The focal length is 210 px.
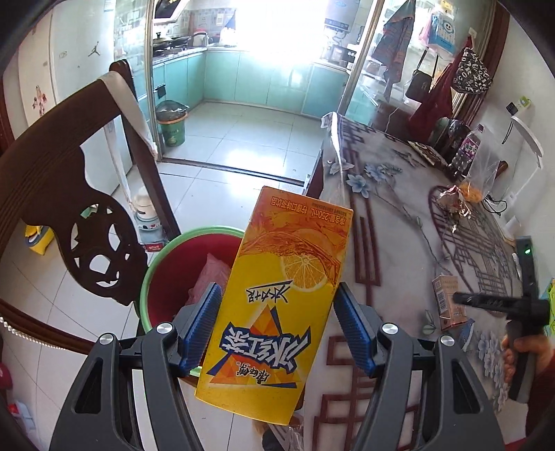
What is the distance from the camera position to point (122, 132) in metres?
1.084

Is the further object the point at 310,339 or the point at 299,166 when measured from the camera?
the point at 299,166

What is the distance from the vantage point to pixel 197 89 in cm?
199.9

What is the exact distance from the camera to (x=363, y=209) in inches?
13.79

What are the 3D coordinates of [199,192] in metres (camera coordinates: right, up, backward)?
(-0.515, 0.271, -1.312)

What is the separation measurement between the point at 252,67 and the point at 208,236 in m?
2.446

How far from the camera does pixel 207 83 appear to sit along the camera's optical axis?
6.775 ft

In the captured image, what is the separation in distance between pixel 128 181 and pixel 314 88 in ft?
6.947

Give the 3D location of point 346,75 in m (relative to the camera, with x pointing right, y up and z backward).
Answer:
(0.752, 1.737, -1.771)

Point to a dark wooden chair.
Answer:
(69, 222)

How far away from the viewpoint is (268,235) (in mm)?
112

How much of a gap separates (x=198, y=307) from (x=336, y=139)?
20.75 inches

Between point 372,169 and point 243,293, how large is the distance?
0.453m

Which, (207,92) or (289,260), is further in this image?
(207,92)

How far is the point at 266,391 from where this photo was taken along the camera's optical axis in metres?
0.085

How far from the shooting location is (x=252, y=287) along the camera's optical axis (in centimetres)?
10.4

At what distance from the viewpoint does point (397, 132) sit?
3.311 ft

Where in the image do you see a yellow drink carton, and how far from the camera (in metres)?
[281, 298], 0.102 metres

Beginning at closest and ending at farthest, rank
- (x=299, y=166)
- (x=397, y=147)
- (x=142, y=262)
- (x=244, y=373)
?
(x=244, y=373) → (x=142, y=262) → (x=397, y=147) → (x=299, y=166)

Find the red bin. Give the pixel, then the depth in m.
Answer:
[184, 274], 0.390 m
